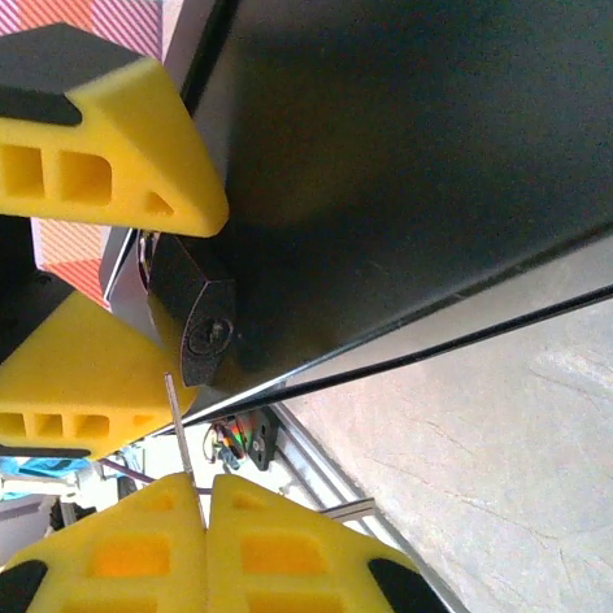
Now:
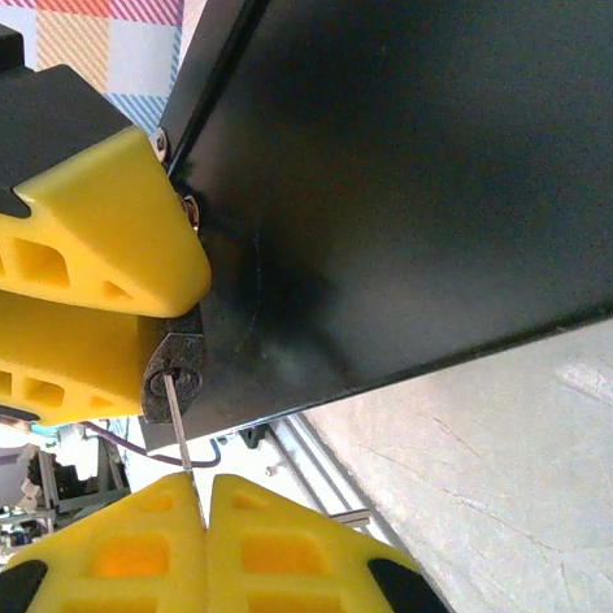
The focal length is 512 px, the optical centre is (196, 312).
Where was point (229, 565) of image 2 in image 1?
on the gripper
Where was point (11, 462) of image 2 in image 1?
[32, 512]
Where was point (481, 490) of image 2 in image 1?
[478, 487]
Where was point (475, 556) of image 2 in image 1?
[482, 554]
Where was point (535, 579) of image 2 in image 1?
[539, 570]
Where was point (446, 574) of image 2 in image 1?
[457, 576]
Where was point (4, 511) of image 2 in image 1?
hidden
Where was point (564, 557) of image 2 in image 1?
[561, 545]
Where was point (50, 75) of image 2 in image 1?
moved
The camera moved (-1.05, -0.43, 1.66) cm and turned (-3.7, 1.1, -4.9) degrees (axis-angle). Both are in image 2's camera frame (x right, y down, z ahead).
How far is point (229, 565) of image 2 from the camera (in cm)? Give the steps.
Same point in image 1: it moves with the camera, so can't triangulate
Estimated depth ≈ 6.2 cm
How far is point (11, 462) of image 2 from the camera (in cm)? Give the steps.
Same point in image 1: (32, 512)
Lens distortion: small
Without the rotation = (32, 512) rotated by (3.7, -1.1, 4.9) degrees = (10, 461)
Shift in x = 10 - 11 = -1 px, too small to triangulate
Estimated depth ≈ 394.6 cm
